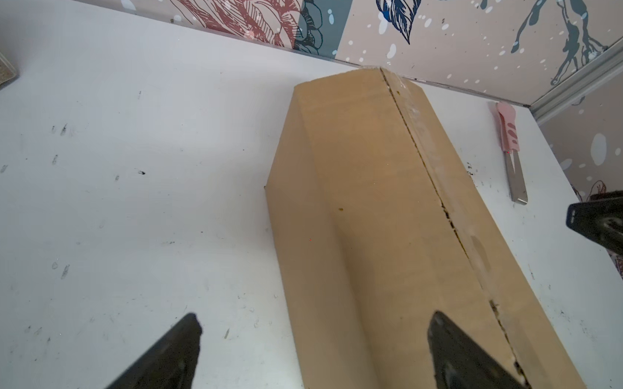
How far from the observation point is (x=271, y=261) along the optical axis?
0.29 meters

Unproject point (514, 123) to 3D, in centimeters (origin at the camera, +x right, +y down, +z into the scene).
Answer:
(42.7, -14.0, 51.6)

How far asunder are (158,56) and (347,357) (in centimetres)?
42.9

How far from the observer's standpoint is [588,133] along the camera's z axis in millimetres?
557

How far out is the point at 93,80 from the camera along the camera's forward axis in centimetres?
31.8

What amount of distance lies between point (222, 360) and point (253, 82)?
349mm

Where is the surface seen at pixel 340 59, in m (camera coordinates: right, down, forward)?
(0.060, -0.265, 0.509)

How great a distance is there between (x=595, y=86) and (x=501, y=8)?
12.68 inches

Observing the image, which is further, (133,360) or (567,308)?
(567,308)

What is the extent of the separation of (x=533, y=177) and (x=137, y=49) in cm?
73.7

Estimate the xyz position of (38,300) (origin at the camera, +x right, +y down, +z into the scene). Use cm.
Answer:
(-23.9, 8.6, 22.4)

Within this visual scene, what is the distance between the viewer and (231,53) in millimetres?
403

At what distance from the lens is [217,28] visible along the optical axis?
1.454ft

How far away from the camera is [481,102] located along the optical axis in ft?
1.83

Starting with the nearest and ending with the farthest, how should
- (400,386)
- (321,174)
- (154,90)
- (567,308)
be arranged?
(400,386) → (321,174) → (154,90) → (567,308)

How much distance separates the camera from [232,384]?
9.42 inches

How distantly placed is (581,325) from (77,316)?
63.9 centimetres

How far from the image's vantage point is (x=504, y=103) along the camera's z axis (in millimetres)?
540

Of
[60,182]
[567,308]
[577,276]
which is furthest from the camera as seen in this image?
[577,276]

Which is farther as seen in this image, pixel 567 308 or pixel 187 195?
pixel 567 308

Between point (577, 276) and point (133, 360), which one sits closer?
point (133, 360)

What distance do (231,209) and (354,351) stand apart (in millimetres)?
211

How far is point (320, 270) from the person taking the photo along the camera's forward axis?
175 mm
